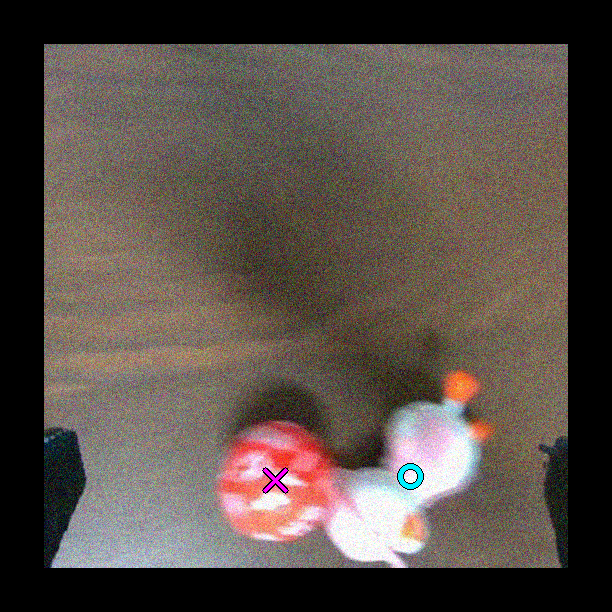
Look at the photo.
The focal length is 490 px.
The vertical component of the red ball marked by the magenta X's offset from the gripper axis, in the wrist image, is 4.9 inches down.
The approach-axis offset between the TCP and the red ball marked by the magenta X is 4.7 inches.
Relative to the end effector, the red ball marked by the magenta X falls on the left.
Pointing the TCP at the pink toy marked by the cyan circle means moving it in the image down.
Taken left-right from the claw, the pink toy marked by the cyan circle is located 2.4 inches right.
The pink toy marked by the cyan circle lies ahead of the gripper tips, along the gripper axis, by 5.7 inches.
